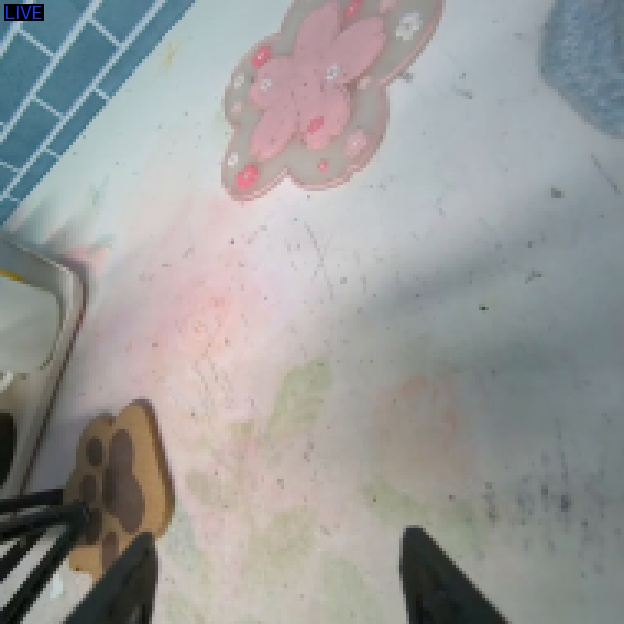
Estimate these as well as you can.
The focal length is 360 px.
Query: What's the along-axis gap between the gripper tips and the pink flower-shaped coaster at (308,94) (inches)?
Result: about 8.4 in
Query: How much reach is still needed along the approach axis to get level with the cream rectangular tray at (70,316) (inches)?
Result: about 10.1 in
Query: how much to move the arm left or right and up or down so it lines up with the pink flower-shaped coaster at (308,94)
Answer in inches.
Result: 0.9 in right, 4.4 in up
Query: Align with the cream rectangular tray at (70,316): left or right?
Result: left
